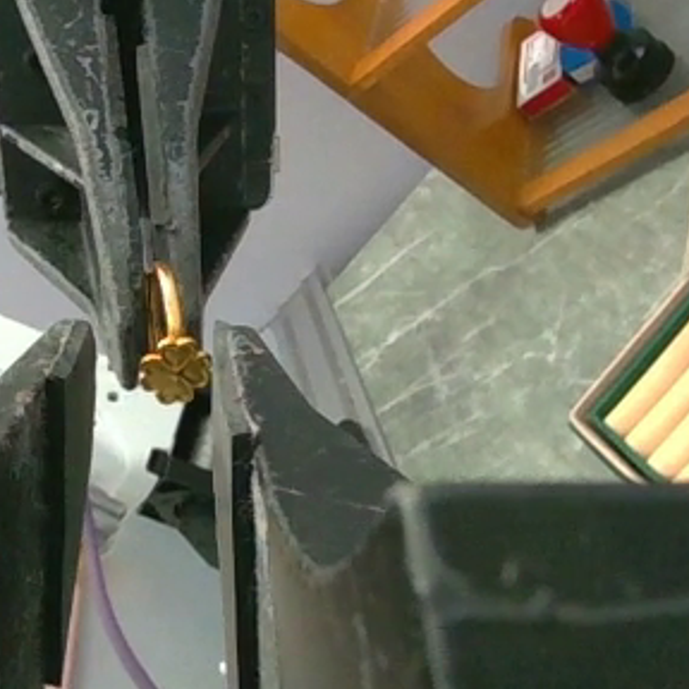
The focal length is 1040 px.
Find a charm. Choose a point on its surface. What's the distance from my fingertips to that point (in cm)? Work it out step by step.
Where the fingertips would meet: at (153, 341), depth ≈ 14.9 cm
Charm: at (178, 360), depth ≈ 15.6 cm
Ahead = object depth - fingertip depth = 15.6 - 14.9 = 0.7 cm
Right of the fingertips ≈ 0.3 cm
Down from the fingertips ≈ 0.4 cm
Distance = √(ahead² + right² + down²) = √(0.7² + 0.3² + 0.4²) = 0.9 cm
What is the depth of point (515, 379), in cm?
58.9
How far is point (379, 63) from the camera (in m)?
0.586
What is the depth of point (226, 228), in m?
0.219
